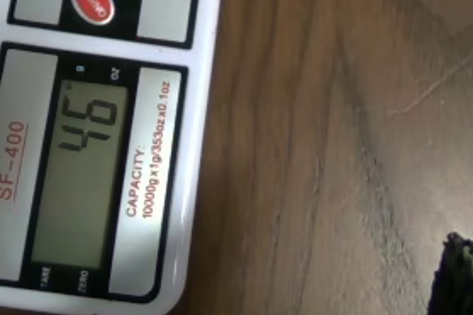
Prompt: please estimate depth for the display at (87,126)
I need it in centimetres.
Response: It's 16.0 cm away.

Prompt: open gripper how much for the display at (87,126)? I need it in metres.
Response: 0.019 m, roughly.

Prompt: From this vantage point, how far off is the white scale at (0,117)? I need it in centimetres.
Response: That's 15.9 cm.

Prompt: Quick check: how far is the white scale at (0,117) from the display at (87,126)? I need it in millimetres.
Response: They're about 25 mm apart.

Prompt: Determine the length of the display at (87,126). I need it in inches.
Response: I'd say 2.0 in.

